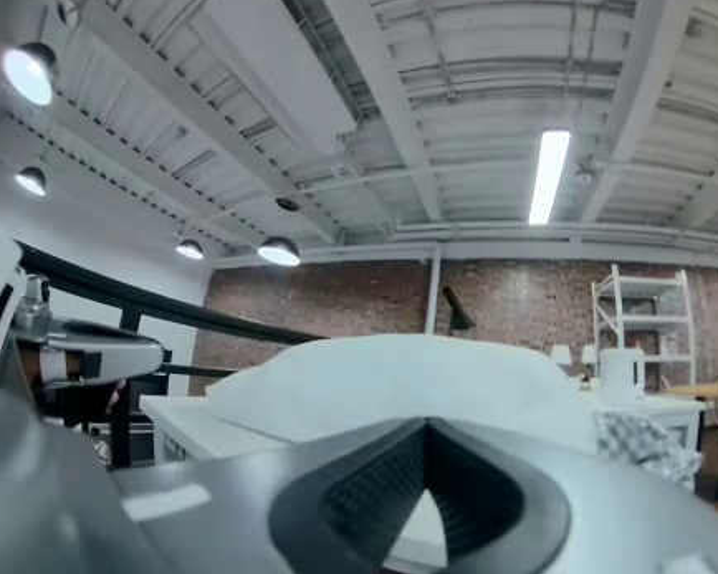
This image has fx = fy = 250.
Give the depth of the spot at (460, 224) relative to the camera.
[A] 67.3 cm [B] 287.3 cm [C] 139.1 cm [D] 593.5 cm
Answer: B
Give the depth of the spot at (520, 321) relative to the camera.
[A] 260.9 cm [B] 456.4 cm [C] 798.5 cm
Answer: A
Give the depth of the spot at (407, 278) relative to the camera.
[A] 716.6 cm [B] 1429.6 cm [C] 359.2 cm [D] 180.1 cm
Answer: C
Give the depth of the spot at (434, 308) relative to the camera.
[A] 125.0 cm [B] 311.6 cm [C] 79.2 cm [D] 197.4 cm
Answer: B
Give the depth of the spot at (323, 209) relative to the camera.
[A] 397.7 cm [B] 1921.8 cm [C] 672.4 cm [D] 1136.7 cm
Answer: A
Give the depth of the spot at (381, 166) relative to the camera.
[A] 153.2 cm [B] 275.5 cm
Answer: B
